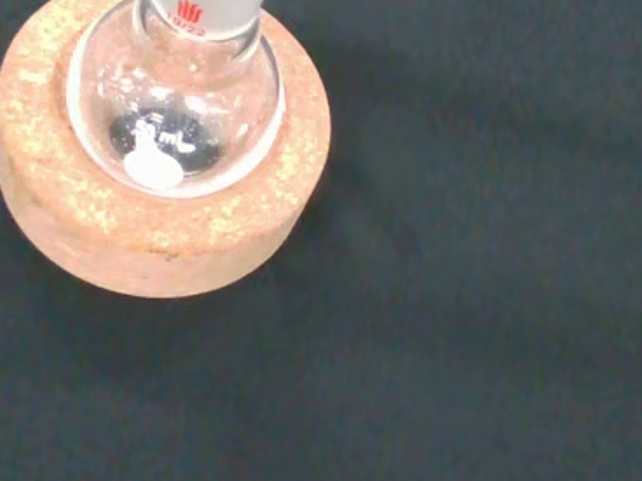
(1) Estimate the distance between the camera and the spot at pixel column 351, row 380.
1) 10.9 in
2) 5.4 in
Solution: 1)
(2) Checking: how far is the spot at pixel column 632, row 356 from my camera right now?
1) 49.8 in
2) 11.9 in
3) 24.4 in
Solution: 2)
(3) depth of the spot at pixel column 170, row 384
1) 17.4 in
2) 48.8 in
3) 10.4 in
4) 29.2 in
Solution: 3)
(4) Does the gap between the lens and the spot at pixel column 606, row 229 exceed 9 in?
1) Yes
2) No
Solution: 1)
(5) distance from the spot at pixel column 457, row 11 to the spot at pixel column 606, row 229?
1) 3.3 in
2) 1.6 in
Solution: 1)
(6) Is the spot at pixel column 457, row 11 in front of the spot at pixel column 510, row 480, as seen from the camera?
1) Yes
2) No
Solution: 2)
